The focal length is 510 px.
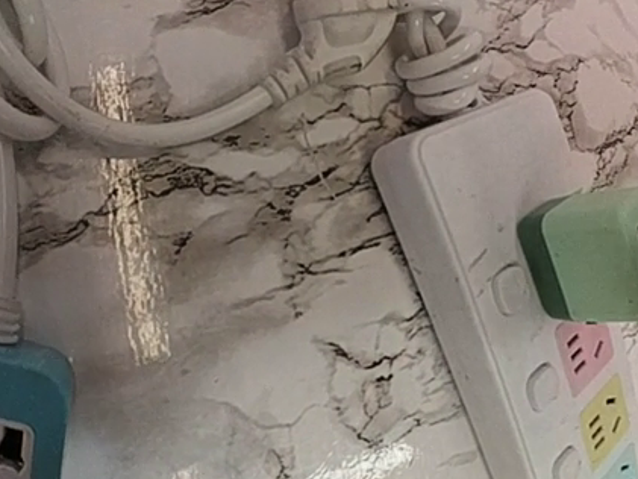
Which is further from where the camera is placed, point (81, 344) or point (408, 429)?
point (408, 429)

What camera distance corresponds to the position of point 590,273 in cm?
14.6

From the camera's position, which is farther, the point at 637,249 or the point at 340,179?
the point at 340,179

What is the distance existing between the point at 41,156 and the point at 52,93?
0.080 ft

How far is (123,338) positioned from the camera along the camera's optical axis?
142 mm

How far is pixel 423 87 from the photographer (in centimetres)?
17.5

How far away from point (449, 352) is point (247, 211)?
0.09 meters

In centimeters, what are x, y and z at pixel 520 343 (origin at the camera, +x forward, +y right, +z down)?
(16.7, 7.0, 3.7)

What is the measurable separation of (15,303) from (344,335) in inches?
4.14

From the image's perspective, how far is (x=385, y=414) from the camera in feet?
0.58

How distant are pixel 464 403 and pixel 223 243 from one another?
4.35 inches

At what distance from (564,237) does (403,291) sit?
6.1 centimetres

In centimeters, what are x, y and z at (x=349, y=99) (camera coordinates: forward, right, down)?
(17.9, 1.0, -5.0)

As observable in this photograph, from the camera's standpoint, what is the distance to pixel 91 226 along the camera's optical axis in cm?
14.0

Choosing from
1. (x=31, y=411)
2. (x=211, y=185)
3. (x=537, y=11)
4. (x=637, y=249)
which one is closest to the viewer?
(x=31, y=411)

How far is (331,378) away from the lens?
16.9cm

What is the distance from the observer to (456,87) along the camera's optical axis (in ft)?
0.55

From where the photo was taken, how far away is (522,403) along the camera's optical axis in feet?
0.55

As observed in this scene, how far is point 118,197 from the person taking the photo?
14.4cm

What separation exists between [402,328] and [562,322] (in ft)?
0.20

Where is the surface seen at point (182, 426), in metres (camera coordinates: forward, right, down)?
(0.147, -0.043, 0.057)

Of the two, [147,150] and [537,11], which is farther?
[537,11]

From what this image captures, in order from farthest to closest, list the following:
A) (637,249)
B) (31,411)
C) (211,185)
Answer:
(211,185) → (637,249) → (31,411)
